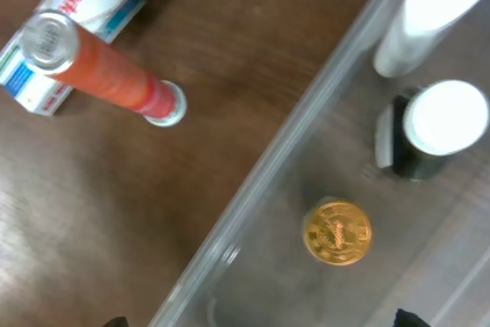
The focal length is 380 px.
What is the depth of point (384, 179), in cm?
27.3
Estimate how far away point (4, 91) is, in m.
0.316
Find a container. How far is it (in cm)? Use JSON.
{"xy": [470, 225], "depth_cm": 26.6}
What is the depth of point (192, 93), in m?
0.292
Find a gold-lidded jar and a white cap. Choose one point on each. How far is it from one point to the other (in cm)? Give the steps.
Gold-lidded jar: pixel (336, 230), depth ~ 22.4 cm
White cap: pixel (447, 113), depth ~ 15.7 cm
Offset across the image ~ 6.3 cm
Depth offset = 22.4 - 15.7 = 6.7 cm
Total distance = sqrt(offset across the image**2 + depth offset**2) = sqrt(6.3**2 + 6.7**2) = 9.2 cm
